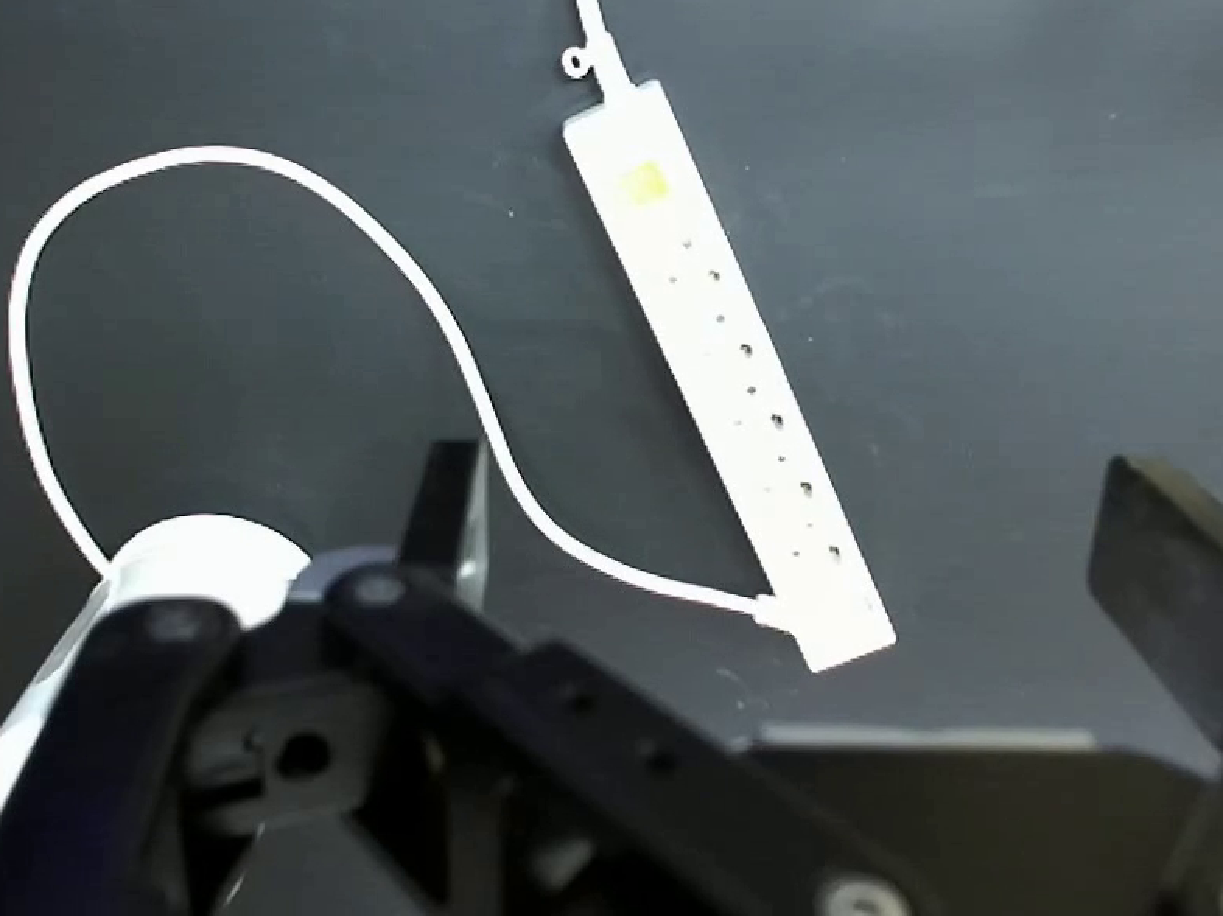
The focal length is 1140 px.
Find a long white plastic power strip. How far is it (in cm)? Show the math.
Location: (627, 143)
Endpoints: (684, 400), (777, 359)
Apparent size = sqrt((777 - 684)^2 + (400 - 359)^2) = 102 px
Actual size: about 5.1 cm
Distance = focal length * actual size / apparent size = 1140 * 5.1 / 102 = 57.0 cm
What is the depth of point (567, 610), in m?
0.653
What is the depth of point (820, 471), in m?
0.606
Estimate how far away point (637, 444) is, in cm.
61.8
